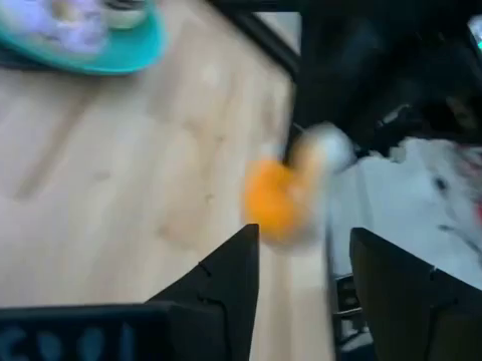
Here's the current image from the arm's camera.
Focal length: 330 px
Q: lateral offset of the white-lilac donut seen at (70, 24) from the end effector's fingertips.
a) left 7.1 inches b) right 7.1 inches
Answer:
a
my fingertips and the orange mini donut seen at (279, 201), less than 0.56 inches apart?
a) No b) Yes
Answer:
a
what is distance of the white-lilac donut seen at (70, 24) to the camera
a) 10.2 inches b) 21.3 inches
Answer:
a
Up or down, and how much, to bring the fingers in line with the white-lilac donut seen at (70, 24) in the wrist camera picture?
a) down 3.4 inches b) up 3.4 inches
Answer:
b
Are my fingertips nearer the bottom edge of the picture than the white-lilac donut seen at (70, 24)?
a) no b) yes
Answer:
b
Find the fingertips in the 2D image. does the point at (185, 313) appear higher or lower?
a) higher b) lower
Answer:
b
